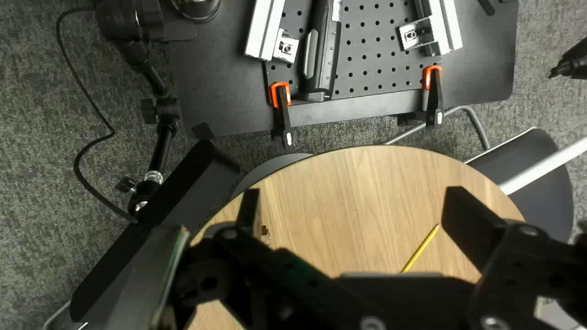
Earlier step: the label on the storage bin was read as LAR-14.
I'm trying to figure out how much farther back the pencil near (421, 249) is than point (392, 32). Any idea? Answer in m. The depth gap between point (392, 32) and the farther pencil near (421, 249) is 0.181 m.
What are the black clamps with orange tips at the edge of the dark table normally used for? Holding things firmly in place
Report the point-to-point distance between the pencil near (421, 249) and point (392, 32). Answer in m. The actual distance between the pencil near (421, 249) and point (392, 32) is close to 0.453 m.
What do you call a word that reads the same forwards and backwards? A palindrome
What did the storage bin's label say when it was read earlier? The storage bin's label said LAR-14.
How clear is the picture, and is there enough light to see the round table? The round table is well lit and easy to see, though the picture is a little soft and the nearby gripper parts are dark.
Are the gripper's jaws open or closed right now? Open
